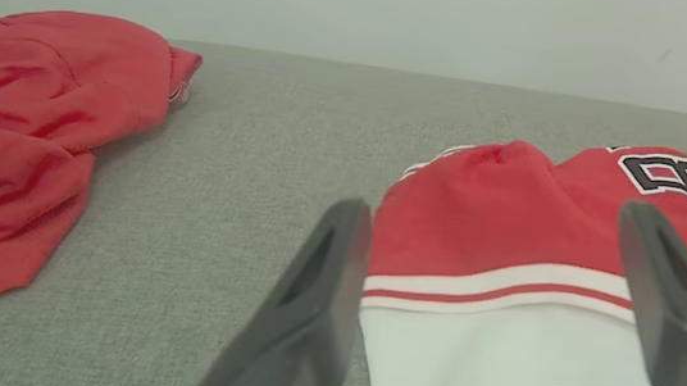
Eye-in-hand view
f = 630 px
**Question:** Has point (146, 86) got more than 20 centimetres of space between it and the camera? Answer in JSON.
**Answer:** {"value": true}

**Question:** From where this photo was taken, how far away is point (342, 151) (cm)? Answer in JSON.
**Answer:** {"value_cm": 36.6}

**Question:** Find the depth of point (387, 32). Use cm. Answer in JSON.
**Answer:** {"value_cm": 69.0}

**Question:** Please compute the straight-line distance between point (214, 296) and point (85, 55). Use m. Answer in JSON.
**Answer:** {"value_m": 0.191}

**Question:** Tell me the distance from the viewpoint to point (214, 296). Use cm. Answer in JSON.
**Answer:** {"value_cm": 26.8}

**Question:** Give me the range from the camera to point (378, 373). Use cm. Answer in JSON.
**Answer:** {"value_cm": 23.3}

